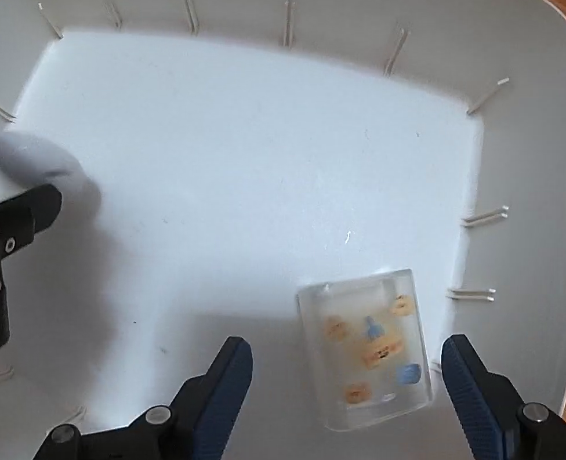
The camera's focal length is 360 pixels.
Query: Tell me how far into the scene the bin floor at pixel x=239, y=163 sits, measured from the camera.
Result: It's about 172 mm away.
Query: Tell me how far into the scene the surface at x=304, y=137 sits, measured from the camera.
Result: It's about 173 mm away.
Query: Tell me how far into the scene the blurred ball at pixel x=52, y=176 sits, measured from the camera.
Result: It's about 175 mm away.
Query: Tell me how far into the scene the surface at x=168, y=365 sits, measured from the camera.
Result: It's about 158 mm away.
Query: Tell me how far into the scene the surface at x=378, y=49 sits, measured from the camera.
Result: It's about 164 mm away.
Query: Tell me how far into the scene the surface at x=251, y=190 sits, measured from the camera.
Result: It's about 169 mm away.
